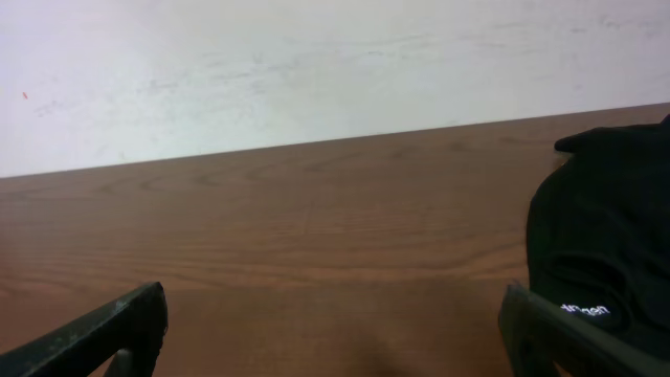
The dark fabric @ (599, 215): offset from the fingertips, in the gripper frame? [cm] Go 24.4 centimeters right, 8.1 centimeters down and 20.1 centimeters forward.
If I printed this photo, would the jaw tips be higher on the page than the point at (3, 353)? Yes.
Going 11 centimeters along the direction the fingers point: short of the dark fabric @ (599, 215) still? Yes.
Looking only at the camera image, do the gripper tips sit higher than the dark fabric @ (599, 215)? No.
